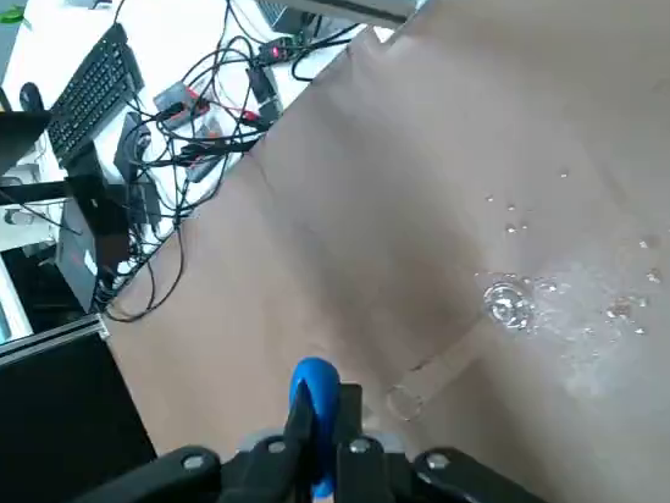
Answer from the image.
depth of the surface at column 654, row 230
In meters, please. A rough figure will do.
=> About 0.43 meters from the camera.
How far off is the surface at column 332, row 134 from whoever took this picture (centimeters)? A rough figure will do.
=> Close to 66 centimeters.
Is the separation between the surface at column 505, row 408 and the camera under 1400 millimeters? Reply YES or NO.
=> YES.
